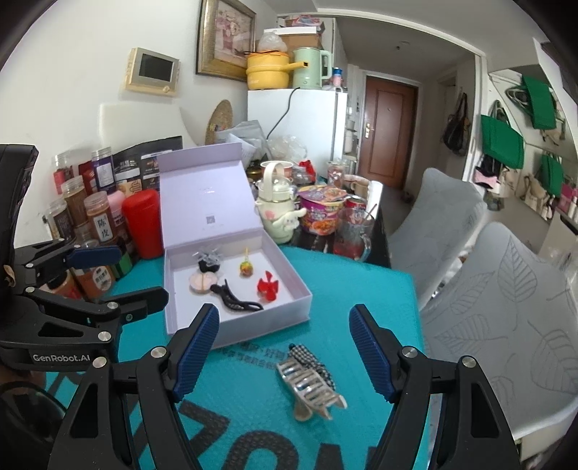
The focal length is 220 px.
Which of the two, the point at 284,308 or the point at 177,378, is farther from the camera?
the point at 284,308

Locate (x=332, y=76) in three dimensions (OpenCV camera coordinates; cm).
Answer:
(25.1, -89.4, 89.7)

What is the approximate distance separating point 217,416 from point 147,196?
44.6 centimetres

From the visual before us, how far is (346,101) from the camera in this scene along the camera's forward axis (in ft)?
2.816

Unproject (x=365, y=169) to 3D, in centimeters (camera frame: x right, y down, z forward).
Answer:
(143.2, -136.5, 360.7)

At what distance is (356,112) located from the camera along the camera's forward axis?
117.39 inches

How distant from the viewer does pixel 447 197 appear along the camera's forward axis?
64.3cm

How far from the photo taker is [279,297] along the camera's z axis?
394 mm

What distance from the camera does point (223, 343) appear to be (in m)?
0.302

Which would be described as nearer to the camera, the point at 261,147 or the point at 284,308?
the point at 284,308

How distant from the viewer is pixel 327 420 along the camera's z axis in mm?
213

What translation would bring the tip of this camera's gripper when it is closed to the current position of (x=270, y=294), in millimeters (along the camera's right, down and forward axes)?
(-26, 47, 254)

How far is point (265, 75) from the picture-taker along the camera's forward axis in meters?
0.842

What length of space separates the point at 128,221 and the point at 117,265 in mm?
103

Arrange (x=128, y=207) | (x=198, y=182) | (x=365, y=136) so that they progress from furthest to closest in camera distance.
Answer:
1. (x=365, y=136)
2. (x=198, y=182)
3. (x=128, y=207)

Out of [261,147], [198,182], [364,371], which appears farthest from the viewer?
[261,147]

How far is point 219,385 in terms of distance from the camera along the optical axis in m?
0.250

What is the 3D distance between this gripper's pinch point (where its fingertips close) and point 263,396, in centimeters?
19.7

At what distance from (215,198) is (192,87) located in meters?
0.602

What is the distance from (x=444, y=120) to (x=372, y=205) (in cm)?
263.7

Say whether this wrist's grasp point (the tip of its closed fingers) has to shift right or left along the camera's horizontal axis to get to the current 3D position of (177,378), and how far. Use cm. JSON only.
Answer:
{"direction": "left", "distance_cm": 3.9}

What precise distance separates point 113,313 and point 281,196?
430 mm

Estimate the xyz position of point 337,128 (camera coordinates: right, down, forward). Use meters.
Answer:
(0.255, -0.567, 0.937)

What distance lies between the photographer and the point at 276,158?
0.778 m

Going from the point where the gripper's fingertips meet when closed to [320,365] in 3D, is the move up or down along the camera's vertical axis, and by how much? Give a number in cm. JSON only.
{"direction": "down", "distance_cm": 12.1}

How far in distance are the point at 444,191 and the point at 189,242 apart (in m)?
0.863

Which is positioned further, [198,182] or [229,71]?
[229,71]
